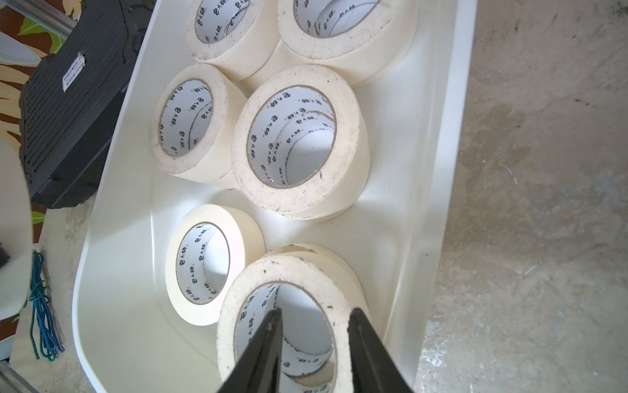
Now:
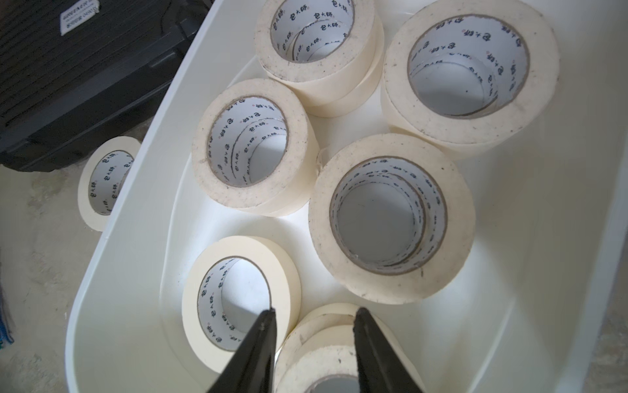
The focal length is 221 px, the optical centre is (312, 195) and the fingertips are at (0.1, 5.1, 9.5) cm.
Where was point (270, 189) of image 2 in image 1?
[203, 149]
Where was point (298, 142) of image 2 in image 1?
[220, 103]
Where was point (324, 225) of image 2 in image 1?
[243, 163]
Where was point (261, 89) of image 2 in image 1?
[191, 73]
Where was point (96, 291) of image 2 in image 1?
[93, 279]
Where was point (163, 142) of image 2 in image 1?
[127, 139]
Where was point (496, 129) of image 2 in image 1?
[368, 31]
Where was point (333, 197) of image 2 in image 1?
[249, 138]
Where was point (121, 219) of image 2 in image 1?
[102, 208]
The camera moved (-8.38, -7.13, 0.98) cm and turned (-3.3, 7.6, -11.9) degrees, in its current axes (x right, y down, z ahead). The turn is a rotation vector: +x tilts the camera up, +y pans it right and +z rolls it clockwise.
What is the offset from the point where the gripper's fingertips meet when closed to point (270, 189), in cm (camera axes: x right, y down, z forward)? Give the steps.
In image 1: (203, 149)
Lens distortion: small
Without the rotation = (203, 149) rotated by (3.3, -7.6, 11.9) degrees = (176, 105)
Shift in x = 176 - 270 = -94 px
Pixels from centre = 176 - 312 = -136 px
Depth = (focal length * move right - pixels from centre * move ahead) / shift = (221 * (-8.38) - (-136) * 0.98) / (-94) = (-1851.98 - (-133.28)) / (-94) = -1718.7 / (-94) = 18.3 cm
Right of the camera = (x - centre x) * depth / focal length = (270 - 312) * 18.3 / 221 = -3.5 cm
Down from the camera = (y - centre y) * depth / focal length = (189 - 195) * 18.3 / 221 = -0.5 cm
From the fingertips = (right, down, depth) - fingertips = (-3.5, -0.5, 18.3) - (0.1, 5.1, 9.5) = (-3.6, -5.6, 8.8) cm
Between the fingers? no
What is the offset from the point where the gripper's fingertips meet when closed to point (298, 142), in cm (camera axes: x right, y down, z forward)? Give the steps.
In image 1: (220, 103)
Lens distortion: small
Without the rotation = (220, 103) rotated by (3.3, -7.6, 11.9) degrees = (205, 59)
Shift in x = 205 - 298 = -93 px
Pixels from centre = 205 - 312 = -107 px
Depth = (focal length * move right - pixels from centre * move ahead) / shift = (221 * (-8.38) - (-107) * 0.98) / (-93) = (-1851.98 - (-104.86)) / (-93) = -1747.12 / (-93) = 18.8 cm
Right of the camera ≈ -1.1 cm
Down from the camera ≈ -4.2 cm
From the fingertips = (right, down, depth) - fingertips = (-1.1, -4.2, 18.8) - (0.1, 5.1, 9.5) = (-1.2, -9.3, 9.3) cm
Between the fingers? no
